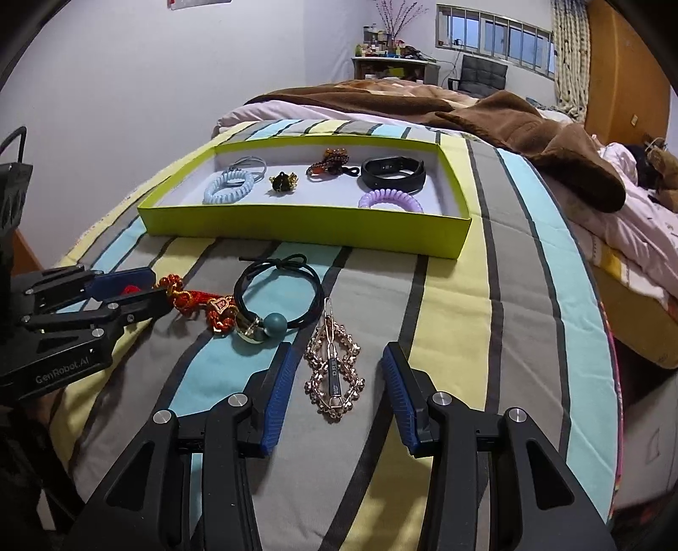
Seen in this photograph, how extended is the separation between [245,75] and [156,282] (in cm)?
162.5

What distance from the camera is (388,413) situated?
0.10 m

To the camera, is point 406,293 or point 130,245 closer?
point 406,293

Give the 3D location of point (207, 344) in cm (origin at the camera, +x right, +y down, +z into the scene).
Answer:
(-7.1, 3.3, 12.8)

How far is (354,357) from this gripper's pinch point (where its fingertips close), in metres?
0.009

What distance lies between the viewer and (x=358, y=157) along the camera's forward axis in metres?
0.27

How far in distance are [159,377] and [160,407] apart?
1.8cm

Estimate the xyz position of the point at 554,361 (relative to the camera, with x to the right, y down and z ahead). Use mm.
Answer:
(127, 45, 108)

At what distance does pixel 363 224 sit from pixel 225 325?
0.10m

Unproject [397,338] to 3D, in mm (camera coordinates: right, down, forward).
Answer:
(31, 28, 131)

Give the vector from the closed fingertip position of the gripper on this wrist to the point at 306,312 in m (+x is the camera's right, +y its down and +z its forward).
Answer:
(-0.018, -0.021, 0.012)

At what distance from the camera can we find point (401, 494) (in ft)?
0.26

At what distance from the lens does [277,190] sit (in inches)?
8.94

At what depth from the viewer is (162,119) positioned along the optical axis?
878mm

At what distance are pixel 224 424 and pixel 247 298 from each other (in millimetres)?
97

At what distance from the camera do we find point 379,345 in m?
0.13

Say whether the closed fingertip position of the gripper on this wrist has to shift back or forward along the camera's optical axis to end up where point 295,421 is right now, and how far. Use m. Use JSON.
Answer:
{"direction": "back", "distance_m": 0.025}

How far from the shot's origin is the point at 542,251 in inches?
6.56

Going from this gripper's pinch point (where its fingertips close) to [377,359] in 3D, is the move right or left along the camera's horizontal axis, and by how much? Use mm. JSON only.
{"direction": "right", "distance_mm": 19}

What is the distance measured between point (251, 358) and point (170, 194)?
0.21m

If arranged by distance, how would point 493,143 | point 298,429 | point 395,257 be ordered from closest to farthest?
point 298,429 → point 395,257 → point 493,143

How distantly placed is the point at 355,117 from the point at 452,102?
383 millimetres

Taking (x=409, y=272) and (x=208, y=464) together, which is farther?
(x=409, y=272)

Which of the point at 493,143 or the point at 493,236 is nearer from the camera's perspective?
the point at 493,236

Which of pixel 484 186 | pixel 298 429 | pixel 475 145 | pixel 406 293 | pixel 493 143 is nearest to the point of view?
pixel 298 429

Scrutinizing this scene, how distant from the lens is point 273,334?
0.419 feet

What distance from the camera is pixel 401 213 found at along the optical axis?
5.83 inches
